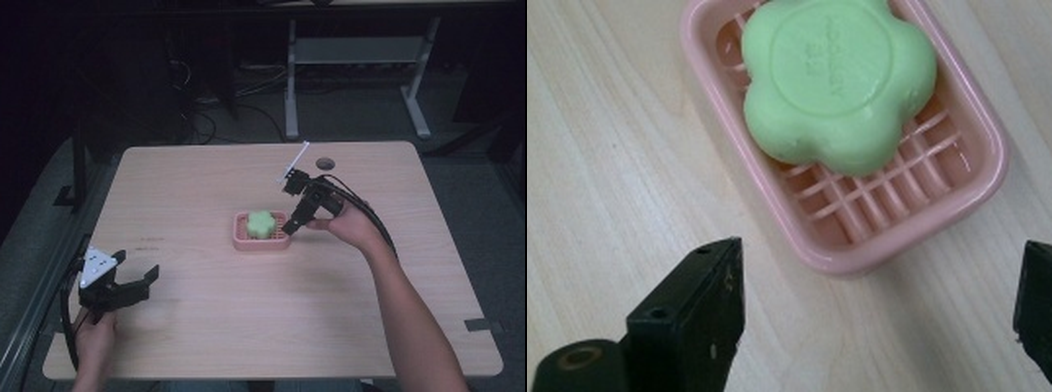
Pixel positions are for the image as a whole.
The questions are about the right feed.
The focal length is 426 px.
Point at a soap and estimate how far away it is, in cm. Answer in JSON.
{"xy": [840, 81], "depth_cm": 13.0}
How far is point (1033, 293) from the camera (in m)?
0.091
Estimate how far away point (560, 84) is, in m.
0.196
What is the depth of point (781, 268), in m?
0.180
